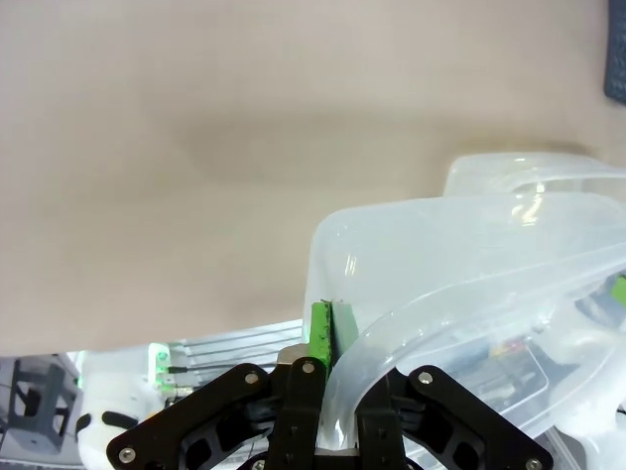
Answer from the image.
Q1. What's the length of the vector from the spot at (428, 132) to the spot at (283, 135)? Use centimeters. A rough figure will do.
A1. 15 centimeters.

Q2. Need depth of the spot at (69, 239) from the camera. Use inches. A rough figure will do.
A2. 12 inches.

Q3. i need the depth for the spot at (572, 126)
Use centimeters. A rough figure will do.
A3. 38 centimeters.

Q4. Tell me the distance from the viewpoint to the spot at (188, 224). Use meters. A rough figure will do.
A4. 0.33 meters.

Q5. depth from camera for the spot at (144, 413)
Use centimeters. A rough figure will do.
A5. 46 centimeters.

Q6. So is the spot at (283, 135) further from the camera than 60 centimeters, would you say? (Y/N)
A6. N.

